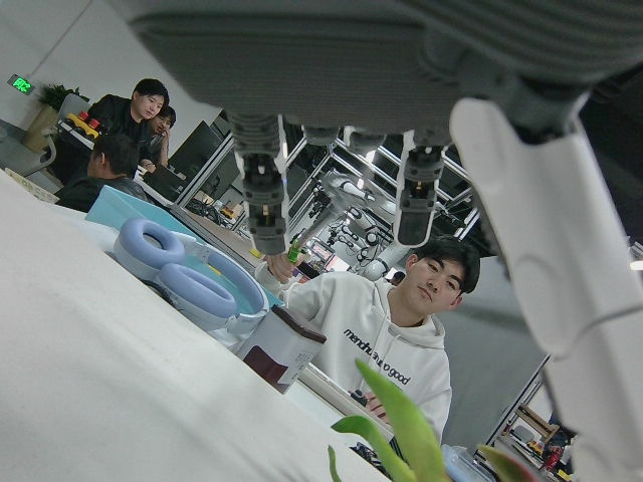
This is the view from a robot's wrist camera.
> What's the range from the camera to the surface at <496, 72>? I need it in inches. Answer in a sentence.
The surface at <496, 72> is at a depth of 2.8 in.
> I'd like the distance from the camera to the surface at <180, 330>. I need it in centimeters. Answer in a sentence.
The surface at <180, 330> has a depth from the camera of 42.4 cm.
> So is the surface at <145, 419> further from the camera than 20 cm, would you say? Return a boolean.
True
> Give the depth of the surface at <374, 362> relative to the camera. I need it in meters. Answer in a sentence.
From the lens, the surface at <374, 362> is about 1.278 m away.
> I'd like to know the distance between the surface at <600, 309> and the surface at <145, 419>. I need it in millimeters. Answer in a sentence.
The straight-line distance between the surface at <600, 309> and the surface at <145, 419> is 248 mm.
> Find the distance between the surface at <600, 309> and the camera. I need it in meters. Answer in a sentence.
The distance from the camera to the surface at <600, 309> is 0.068 m.
